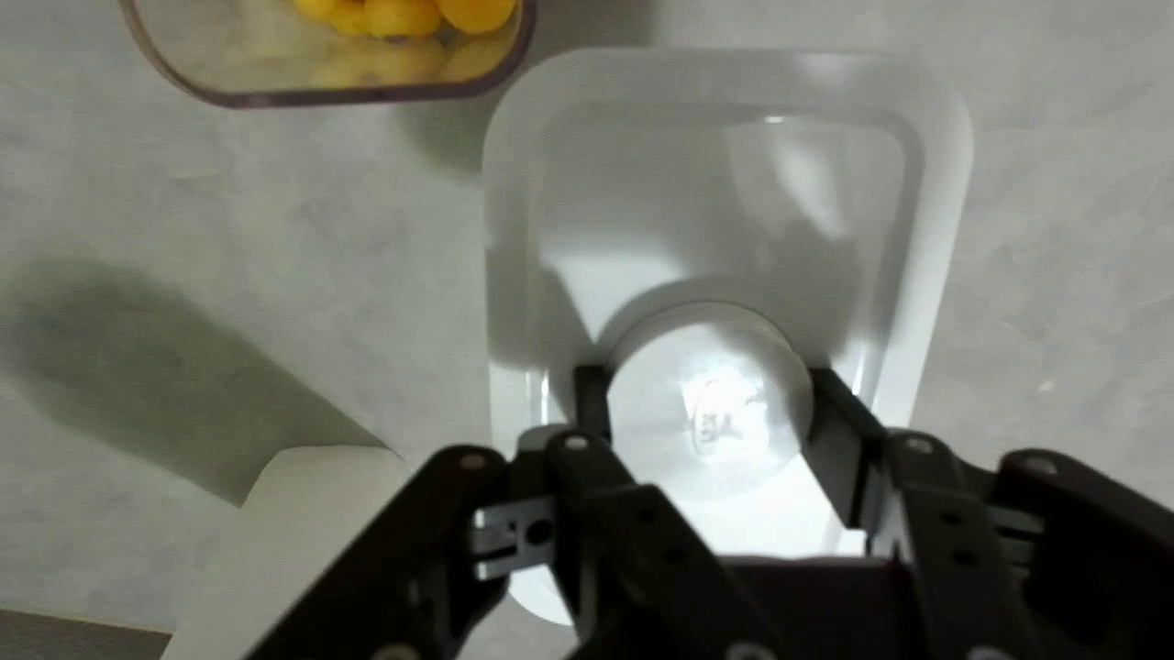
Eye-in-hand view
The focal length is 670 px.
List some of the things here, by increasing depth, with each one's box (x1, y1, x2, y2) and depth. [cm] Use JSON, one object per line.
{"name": "white plastic tray", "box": [483, 50, 972, 556], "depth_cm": 14.6}
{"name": "clear plastic container", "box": [606, 302, 814, 506], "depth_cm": 15.5}

